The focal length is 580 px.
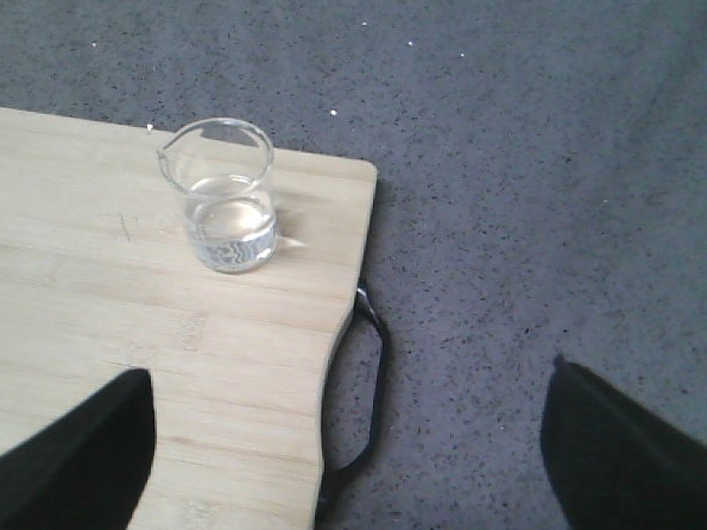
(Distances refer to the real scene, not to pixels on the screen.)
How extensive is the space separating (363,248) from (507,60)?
23.1 centimetres

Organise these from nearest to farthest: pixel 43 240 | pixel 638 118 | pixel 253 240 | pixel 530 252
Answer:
pixel 253 240
pixel 43 240
pixel 530 252
pixel 638 118

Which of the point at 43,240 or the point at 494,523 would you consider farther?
the point at 43,240

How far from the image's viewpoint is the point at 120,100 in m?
0.39

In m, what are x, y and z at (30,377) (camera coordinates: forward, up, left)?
(0.255, -0.048, 0.139)

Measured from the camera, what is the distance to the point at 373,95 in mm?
409

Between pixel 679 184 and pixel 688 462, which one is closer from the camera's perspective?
pixel 688 462

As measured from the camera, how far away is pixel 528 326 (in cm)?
30.3

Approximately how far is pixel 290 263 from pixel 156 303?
67 millimetres

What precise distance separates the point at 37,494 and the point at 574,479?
8.4 centimetres

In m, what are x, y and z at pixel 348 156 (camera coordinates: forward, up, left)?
(0.372, 0.070, 0.003)

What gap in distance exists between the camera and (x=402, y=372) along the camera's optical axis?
28.4cm

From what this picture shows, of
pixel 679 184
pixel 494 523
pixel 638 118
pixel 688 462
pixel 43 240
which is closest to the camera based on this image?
pixel 688 462

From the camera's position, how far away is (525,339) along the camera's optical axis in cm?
29.8

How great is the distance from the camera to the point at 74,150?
33.7 cm

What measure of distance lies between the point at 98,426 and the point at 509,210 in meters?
0.30

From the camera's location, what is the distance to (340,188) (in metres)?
0.33

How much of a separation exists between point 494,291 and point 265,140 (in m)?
0.15

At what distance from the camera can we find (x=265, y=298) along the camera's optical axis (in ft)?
0.93

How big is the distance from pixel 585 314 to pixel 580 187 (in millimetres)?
96

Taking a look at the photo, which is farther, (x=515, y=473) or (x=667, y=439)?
(x=515, y=473)

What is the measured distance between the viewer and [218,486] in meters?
0.23

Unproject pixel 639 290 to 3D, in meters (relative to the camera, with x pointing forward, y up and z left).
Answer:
(0.319, -0.014, -0.156)
